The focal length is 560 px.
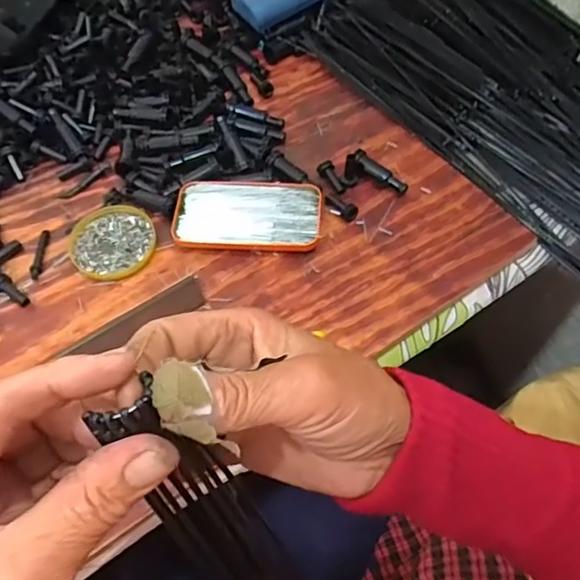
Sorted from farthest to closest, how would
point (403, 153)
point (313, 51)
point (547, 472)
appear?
point (313, 51), point (403, 153), point (547, 472)

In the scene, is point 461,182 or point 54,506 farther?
point 461,182

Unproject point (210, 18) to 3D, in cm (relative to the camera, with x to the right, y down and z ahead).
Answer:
(-10.6, -36.5, 74.8)

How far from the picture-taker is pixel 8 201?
1.971 ft

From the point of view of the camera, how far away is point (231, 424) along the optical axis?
199 millimetres

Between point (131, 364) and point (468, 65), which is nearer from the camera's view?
point (131, 364)

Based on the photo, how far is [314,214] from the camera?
0.553m

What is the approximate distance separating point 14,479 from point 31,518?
0.131ft

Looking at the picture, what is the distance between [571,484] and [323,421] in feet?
0.491

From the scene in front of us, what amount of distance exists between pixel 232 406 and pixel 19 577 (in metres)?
0.081

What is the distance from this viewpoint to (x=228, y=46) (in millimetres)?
699

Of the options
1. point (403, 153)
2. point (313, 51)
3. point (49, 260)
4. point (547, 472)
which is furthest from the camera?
point (313, 51)

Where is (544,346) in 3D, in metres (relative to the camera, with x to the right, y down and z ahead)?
(0.464, 0.103, 1.012)

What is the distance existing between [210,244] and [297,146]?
0.542ft

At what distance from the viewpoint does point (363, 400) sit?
21.6 cm

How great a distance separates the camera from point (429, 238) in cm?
55.4

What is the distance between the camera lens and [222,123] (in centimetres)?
60.1

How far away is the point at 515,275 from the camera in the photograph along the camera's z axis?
55.8 centimetres

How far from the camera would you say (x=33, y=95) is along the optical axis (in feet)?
2.083

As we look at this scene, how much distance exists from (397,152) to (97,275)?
344 millimetres

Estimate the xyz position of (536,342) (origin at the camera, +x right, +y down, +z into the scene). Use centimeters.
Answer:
(45.2, 9.7, 102.1)

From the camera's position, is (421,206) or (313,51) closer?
(421,206)

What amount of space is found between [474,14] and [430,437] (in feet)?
1.998
